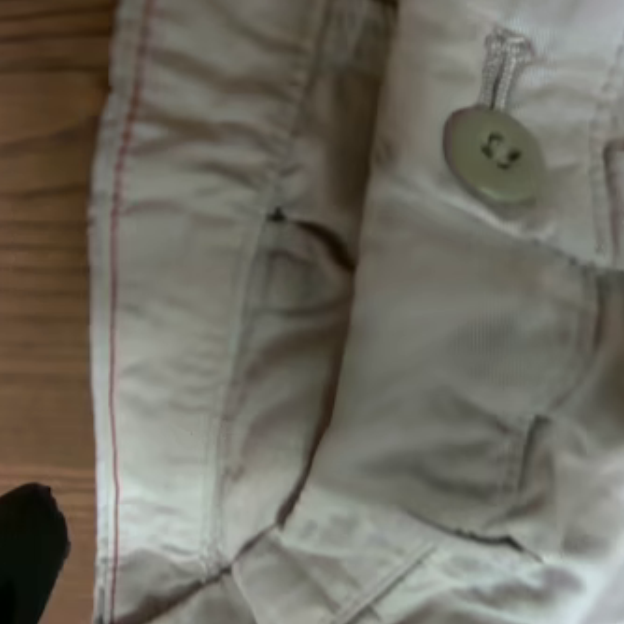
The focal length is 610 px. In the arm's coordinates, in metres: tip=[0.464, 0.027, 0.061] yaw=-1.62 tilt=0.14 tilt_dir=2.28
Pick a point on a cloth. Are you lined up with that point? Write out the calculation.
Cloth: pixel (419, 370)
Spot straight below the gripper: (374, 308)
Gap right in the picture ≈ 0.012 m
Gap up in the picture ≈ -0.018 m
Picture right, in the arm's axes = (cos(yaw), sin(yaw)) = (cos(-1.62), sin(-1.62)) = (-0.049, -0.999)
Picture up, in the arm's axes = (-sin(yaw), cos(yaw)) = (0.999, -0.049)
Move = gap right * picture right + gap up * picture up = 0.012 * (-0.049, -0.999) + (-0.018) * (0.999, -0.049) = (-0.019, -0.011) m
New position = tip + move = (0.464, 0.027) + (-0.019, -0.011) = (0.445, 0.016) m
Distance to move = sqrt((-0.019)^2 + (-0.011)^2) = 0.022 m
Lined up (within 0.02 m)? 0.022 >= 0.02, so no
